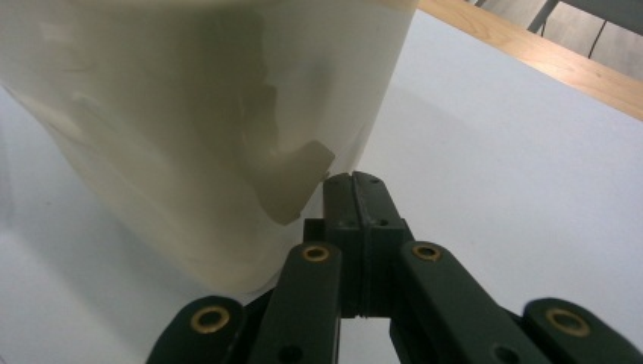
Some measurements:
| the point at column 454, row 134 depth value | 0.180 meters |
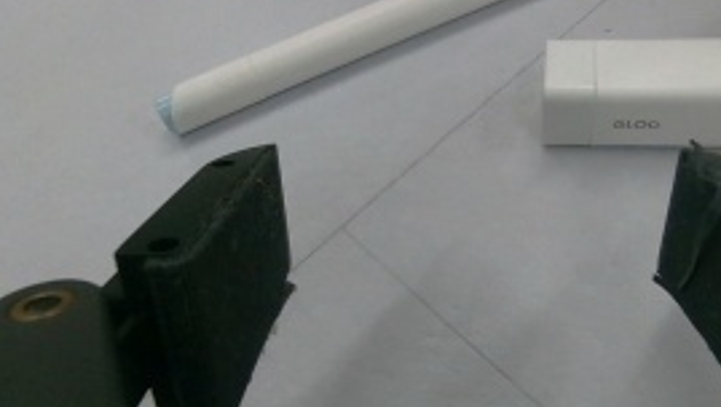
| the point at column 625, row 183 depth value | 0.134 meters |
